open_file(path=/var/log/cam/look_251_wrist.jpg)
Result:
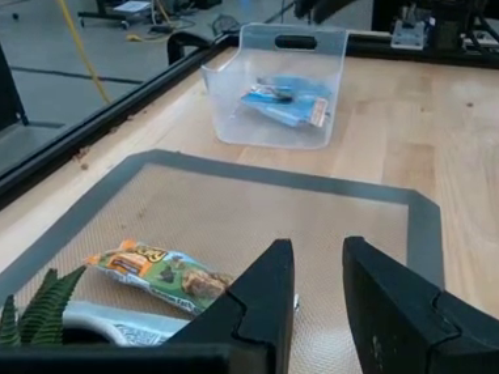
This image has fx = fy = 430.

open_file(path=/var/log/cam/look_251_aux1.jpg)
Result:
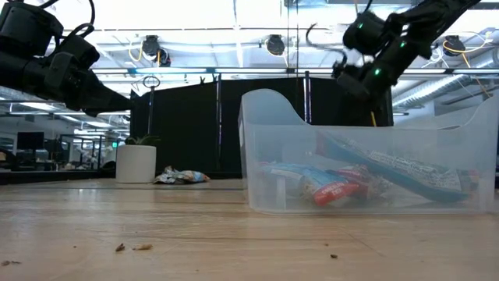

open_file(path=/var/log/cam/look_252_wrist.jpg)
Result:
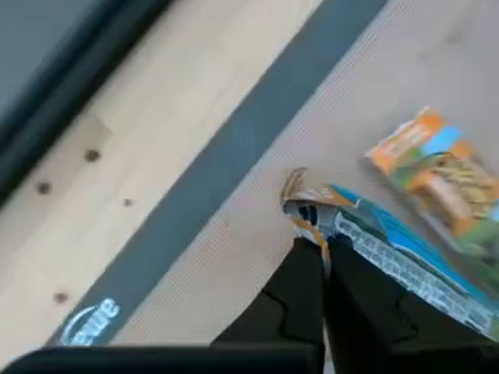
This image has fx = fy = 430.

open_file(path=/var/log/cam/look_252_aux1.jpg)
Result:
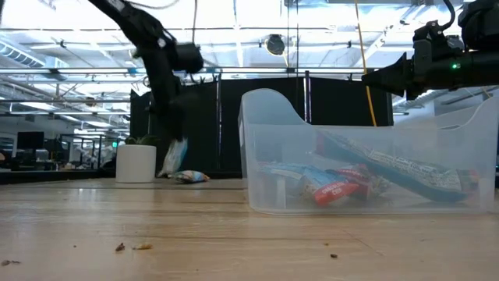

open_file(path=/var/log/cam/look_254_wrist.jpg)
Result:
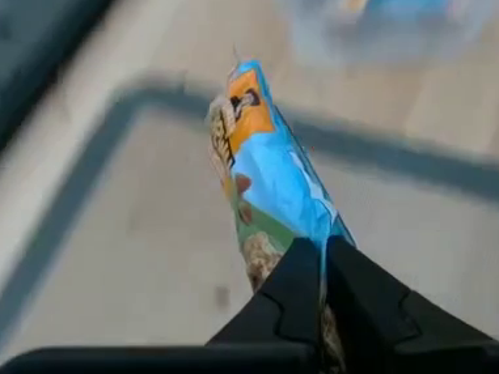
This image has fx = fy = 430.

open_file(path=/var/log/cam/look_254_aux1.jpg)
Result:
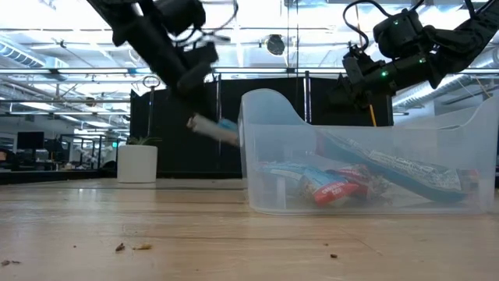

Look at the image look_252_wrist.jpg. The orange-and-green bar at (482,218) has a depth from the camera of 0.17 metres.
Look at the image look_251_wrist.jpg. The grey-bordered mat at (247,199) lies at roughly 0.37 metres from the camera.
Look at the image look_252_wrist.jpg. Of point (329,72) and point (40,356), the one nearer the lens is point (40,356).
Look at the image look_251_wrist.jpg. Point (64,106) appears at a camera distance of 2.67 metres.
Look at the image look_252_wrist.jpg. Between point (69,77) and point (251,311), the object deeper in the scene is point (69,77).
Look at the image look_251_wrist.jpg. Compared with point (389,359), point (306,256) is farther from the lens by 0.23 metres.
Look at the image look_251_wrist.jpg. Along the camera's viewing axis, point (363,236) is 0.32 metres out.
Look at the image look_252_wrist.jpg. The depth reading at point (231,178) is 0.21 metres.
